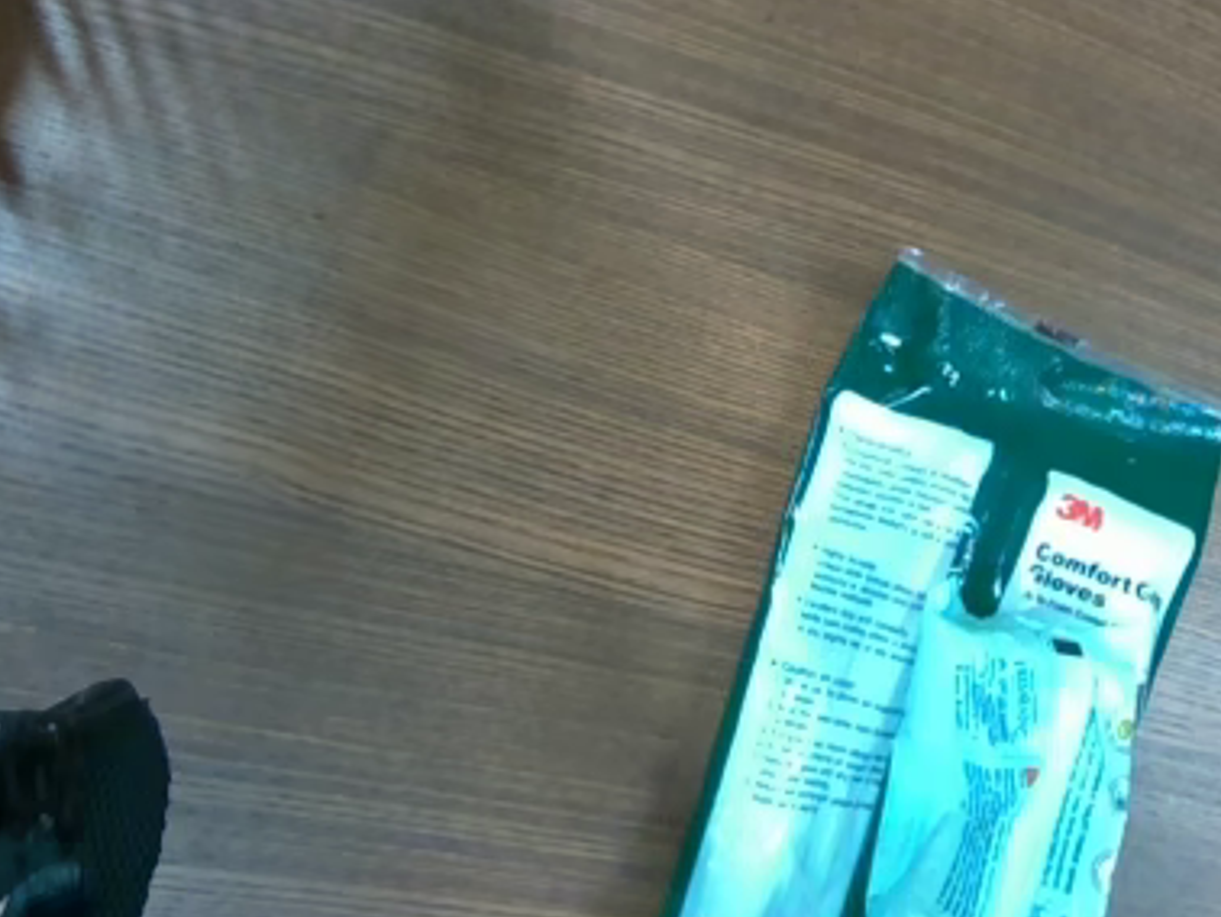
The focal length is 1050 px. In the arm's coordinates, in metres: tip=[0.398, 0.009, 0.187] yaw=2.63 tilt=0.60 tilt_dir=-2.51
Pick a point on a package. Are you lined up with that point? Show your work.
Package: at (1009, 466)
Spot straight below the gripper: (555, 545)
Gap right in the image: about 0.132 m
Gap up in the image: about 0.022 m
Image right, in the arm's axes = (cos(yaw), sin(yaw)) = (cos(2.63), sin(2.63)) = (-0.872, 0.490)
Image up, in the arm's axes = (-sin(yaw), cos(yaw)) = (-0.490, -0.872)
Move = gap right * image right + gap up * image up = 0.132 * (-0.872, 0.490) + 0.022 * (-0.490, -0.872) = (-0.126, 0.045) m
Target = tip + move = (0.398, 0.009) + (-0.126, 0.045) = (0.272, 0.054) m
Distance to move = sqrt((-0.126)^2 + 0.045^2) = 0.134 m
Lined up (within 0.02 m)? 0.134 >= 0.02, so no
